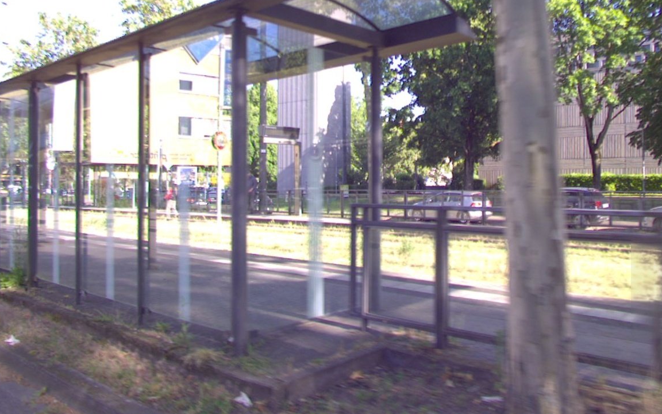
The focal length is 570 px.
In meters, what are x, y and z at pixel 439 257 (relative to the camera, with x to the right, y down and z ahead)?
(2.03, 0.92, 10.55)

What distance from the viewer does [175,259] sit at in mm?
8688

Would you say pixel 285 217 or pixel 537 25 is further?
pixel 285 217

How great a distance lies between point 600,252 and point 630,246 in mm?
572

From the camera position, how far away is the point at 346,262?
10.3 meters

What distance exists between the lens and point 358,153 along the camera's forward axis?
52.4 m

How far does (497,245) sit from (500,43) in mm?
10216

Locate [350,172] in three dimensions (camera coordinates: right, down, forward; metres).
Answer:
(1.79, -2.99, 50.53)

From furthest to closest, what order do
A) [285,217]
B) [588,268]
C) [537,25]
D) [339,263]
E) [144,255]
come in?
[285,217] > [339,263] > [144,255] > [588,268] > [537,25]

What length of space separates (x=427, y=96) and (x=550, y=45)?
106 feet

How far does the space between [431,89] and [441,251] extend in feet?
69.1

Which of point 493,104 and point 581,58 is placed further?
point 493,104

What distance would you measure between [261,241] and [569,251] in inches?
278

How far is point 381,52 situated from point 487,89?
2623 centimetres

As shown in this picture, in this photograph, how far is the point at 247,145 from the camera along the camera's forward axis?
3.96 m

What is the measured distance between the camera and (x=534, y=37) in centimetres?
247

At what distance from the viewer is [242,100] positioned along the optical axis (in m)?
3.93

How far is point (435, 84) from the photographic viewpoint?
102ft

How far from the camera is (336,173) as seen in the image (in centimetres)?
4860

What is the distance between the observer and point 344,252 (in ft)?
38.2

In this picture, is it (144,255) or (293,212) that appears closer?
(144,255)

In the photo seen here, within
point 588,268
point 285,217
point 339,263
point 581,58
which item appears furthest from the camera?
point 581,58

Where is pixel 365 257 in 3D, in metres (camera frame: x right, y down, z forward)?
(0.68, 0.94, 10.98)
